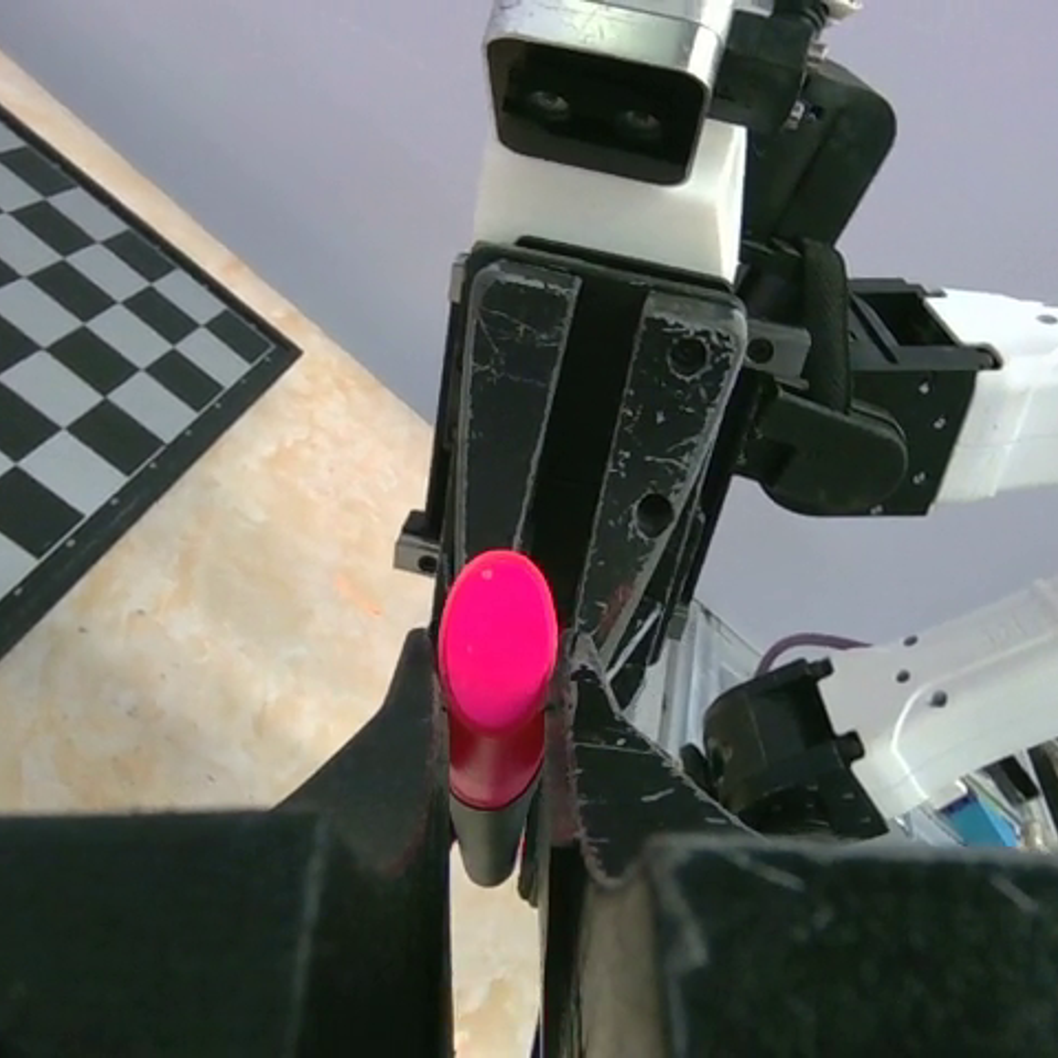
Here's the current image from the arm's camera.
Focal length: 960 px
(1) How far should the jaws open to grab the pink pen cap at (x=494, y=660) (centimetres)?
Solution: My estimate is 1.4 cm.
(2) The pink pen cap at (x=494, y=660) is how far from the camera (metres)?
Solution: Maybe 0.125 m.
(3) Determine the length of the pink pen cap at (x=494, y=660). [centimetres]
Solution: Best guess, 3.7 cm.
